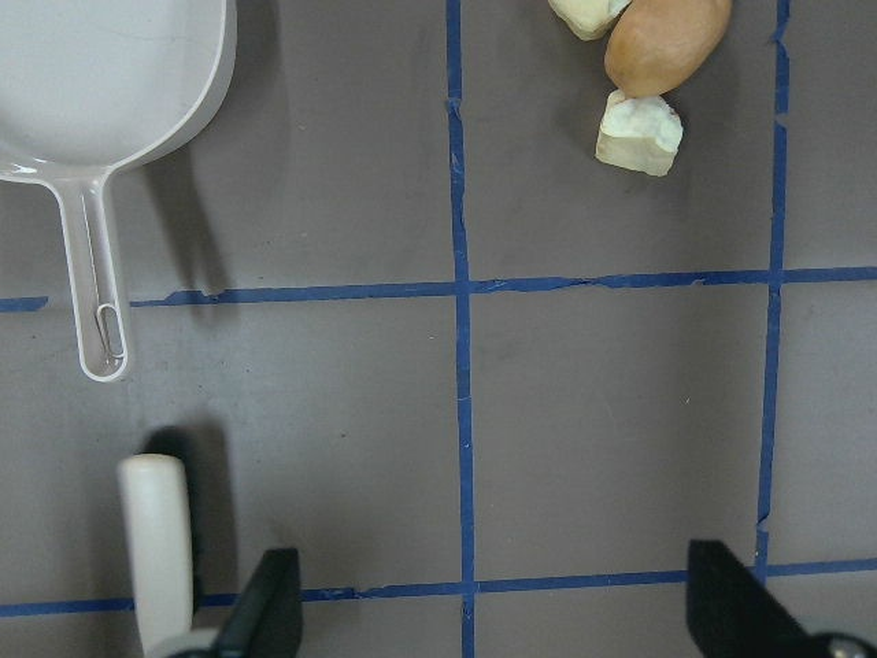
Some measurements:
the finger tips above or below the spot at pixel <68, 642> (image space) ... above
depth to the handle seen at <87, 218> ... 15.5 inches
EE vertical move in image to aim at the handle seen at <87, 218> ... up
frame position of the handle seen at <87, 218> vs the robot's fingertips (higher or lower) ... higher
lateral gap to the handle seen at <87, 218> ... left 9.1 inches
